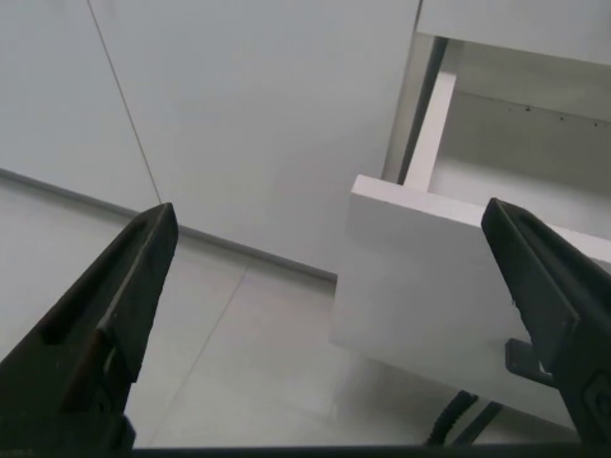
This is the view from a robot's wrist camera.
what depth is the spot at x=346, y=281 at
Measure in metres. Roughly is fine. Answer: 0.33
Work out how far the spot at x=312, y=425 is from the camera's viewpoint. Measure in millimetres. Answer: 652
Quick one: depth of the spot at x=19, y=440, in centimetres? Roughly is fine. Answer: 6
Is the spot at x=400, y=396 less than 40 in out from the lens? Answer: yes
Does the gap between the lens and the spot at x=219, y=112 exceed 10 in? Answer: yes
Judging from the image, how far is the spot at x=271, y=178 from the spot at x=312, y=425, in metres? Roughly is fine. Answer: 0.39
